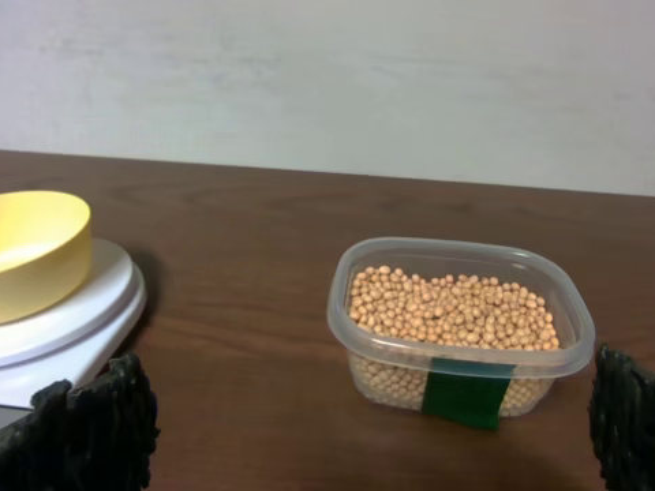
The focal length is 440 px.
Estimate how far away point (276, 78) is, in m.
0.560
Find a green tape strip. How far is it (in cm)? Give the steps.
Pixel: (464, 397)
Opposite edges: (427, 384), (502, 398)
Apparent size = √((502 − 427)² + (398 − 384)²) = 76 px
Actual size ≈ 4.6 cm
Depth = focal length × actual size ÷ apparent size = 440 × 4.6 ÷ 76 = 26.6 cm
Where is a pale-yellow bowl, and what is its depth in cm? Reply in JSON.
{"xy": [11, 250], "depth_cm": 34.2}
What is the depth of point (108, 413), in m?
0.076
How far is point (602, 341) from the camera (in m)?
0.351
